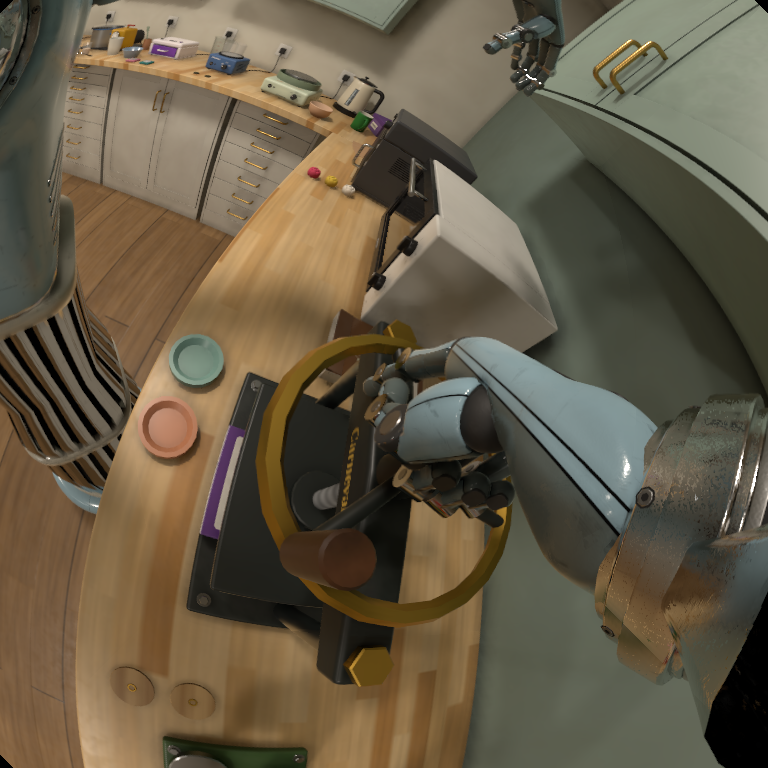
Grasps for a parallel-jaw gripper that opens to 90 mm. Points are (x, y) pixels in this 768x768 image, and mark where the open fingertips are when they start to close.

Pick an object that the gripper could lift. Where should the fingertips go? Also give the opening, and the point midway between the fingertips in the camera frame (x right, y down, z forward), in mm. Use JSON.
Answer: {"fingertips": [[136, 423], [197, 415]], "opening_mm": 90, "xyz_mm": [-292, 48, 363]}

